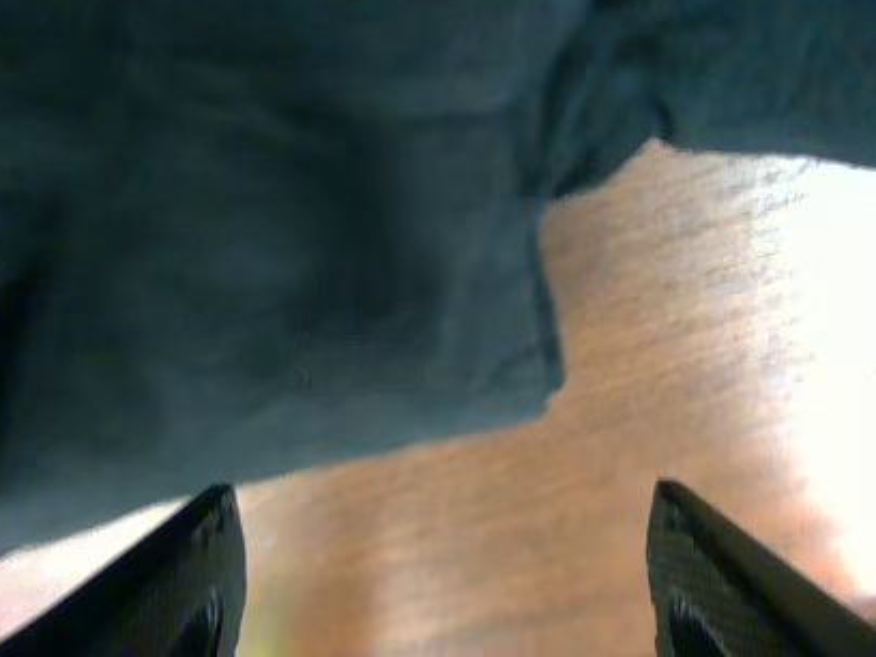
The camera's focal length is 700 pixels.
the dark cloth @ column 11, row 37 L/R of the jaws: Left
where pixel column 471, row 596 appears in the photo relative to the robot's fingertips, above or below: Below
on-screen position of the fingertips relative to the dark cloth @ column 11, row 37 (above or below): Below
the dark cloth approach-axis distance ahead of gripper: 0.043 m
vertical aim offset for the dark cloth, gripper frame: 0.058 m up
